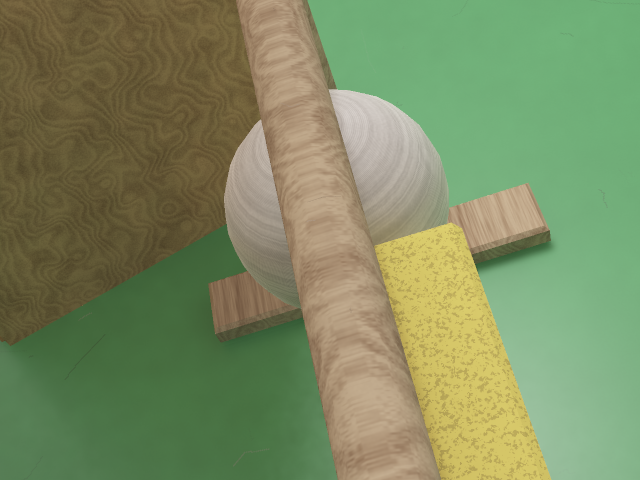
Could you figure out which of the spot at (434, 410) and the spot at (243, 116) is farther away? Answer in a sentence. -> The spot at (243, 116) is the farther one.
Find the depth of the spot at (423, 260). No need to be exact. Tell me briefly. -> Somewhere near 225 mm.
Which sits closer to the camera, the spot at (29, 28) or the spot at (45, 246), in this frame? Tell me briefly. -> the spot at (29, 28)
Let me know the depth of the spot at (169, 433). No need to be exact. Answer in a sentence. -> The camera is 425 mm from the spot at (169, 433).
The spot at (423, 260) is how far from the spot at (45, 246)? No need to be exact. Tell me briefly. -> roughly 270 mm
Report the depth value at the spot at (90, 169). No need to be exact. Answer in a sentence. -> It's roughly 429 mm from the lens.
